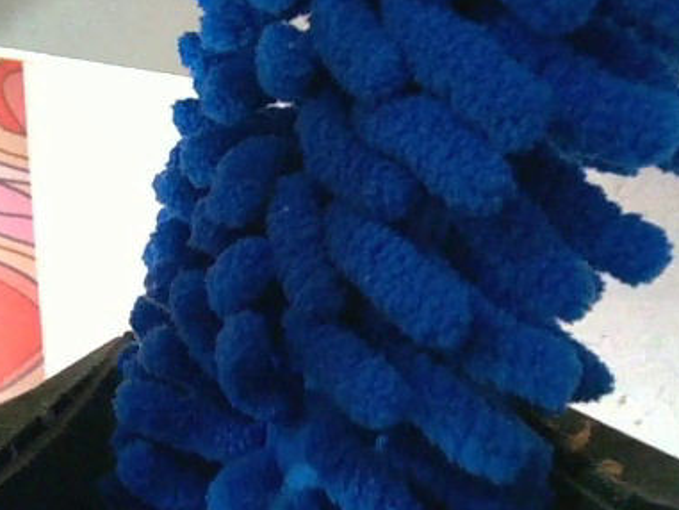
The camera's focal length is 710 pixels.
From where the picture was taken, the surface at 302,480 is about 86 mm away.
From where the picture was taken, the surface at 346,366 is about 80 mm away.
From where the picture was taken, the surface at 257,386 is about 84 mm away.
From where the picture was taken, the surface at 378,141 is about 82 mm away.
From where the picture was taken, the surface at 227,339 is about 85 mm away.
